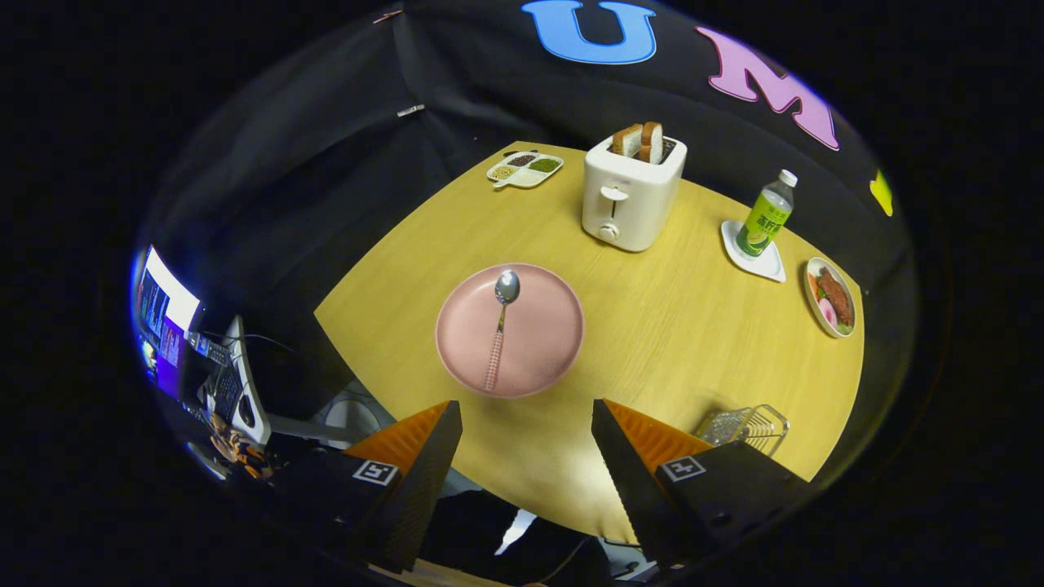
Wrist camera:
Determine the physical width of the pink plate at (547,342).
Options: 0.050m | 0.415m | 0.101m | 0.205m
0.205m
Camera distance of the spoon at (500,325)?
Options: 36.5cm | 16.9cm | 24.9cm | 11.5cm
36.5cm
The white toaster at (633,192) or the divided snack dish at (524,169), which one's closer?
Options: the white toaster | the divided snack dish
the white toaster
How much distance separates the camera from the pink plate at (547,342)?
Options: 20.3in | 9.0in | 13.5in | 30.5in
13.5in
